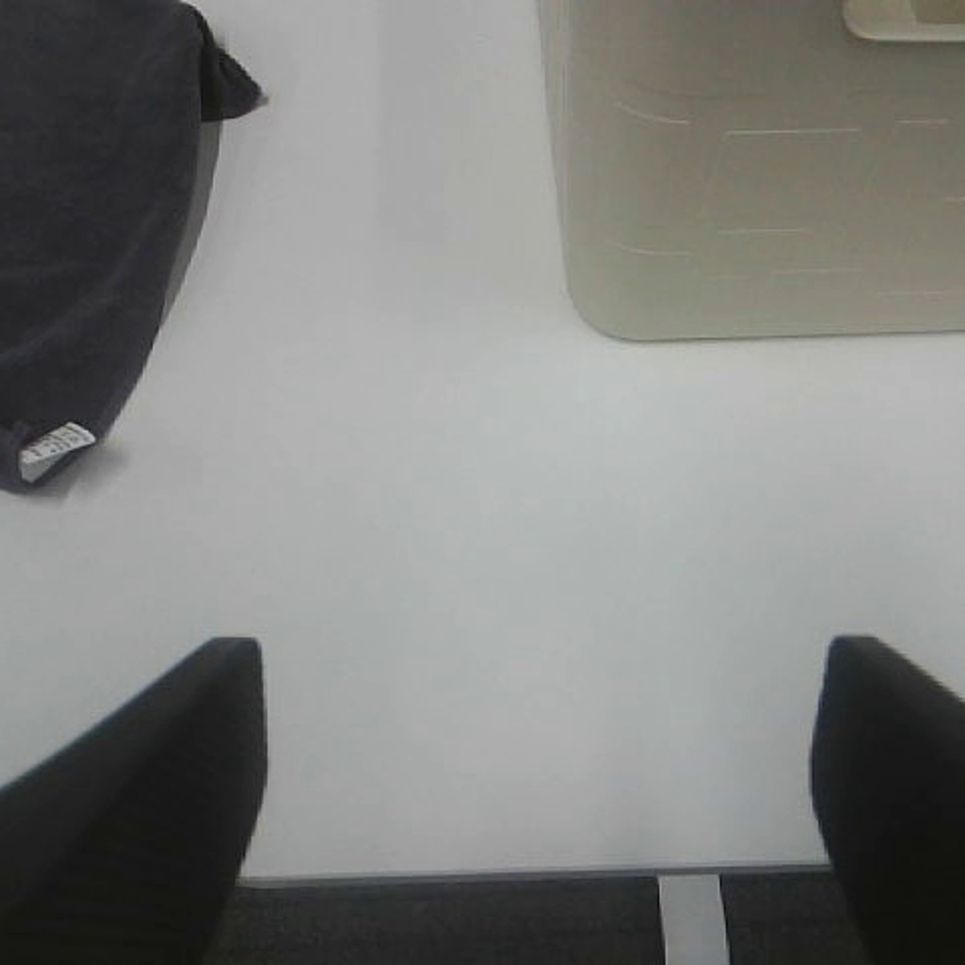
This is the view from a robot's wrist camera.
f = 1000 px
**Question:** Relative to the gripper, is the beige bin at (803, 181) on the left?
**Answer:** nope

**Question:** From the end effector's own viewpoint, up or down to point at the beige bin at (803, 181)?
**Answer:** up

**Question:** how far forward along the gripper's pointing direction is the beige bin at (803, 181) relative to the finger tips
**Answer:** approximately 0.267 m

